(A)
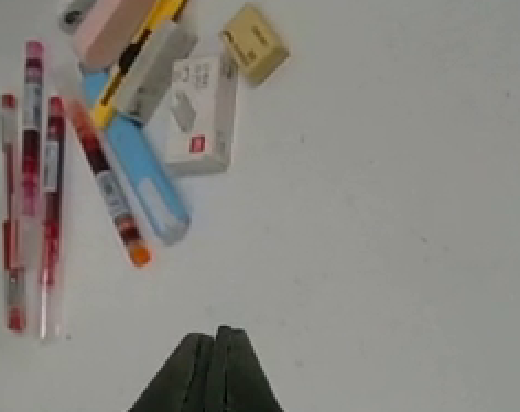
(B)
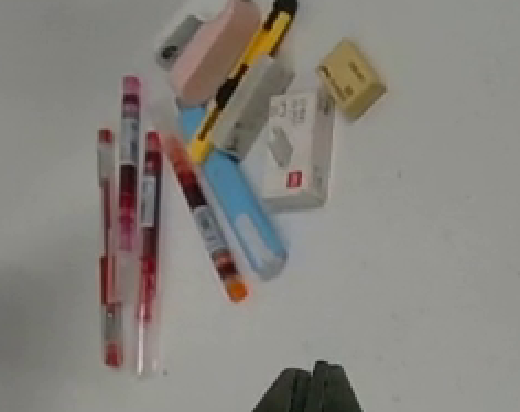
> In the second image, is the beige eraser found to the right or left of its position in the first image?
right
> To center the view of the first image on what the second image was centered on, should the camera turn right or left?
left
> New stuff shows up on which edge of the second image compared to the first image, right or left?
left
